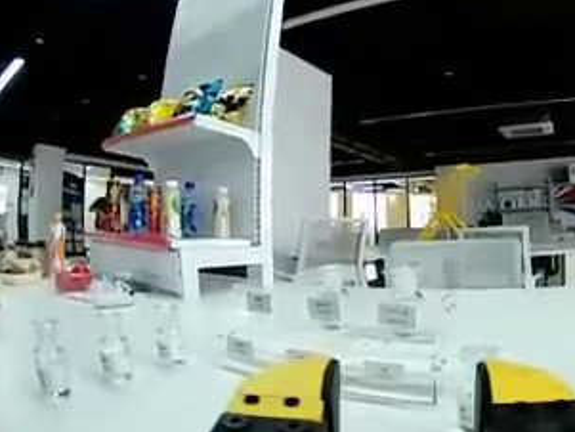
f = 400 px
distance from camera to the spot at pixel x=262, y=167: 4.7 feet
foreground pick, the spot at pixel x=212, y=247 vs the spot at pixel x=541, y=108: The spot at pixel x=212, y=247
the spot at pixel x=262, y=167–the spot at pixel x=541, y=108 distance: 15.4 feet
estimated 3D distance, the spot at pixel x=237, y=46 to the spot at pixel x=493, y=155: 16.1 feet
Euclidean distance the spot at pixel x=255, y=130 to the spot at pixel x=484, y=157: 16.2 feet
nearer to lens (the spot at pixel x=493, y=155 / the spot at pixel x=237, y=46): The spot at pixel x=237, y=46
